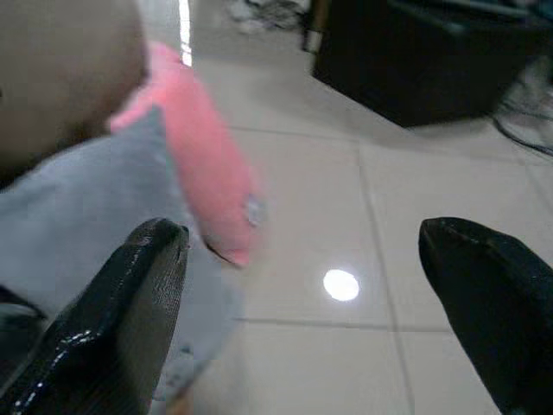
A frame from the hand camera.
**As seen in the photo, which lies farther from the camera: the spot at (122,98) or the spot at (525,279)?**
the spot at (122,98)

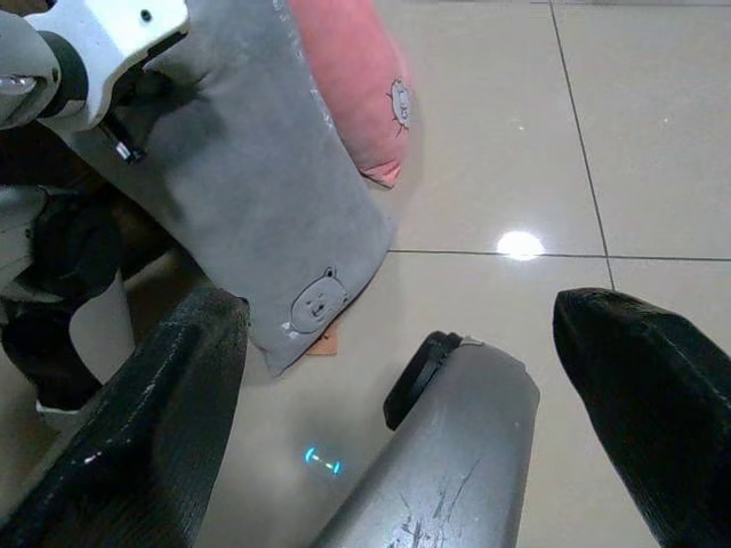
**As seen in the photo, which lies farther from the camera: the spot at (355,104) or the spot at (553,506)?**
the spot at (355,104)

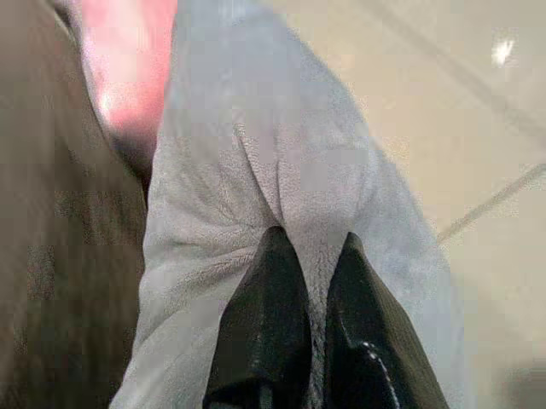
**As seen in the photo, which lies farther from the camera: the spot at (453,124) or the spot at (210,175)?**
the spot at (453,124)

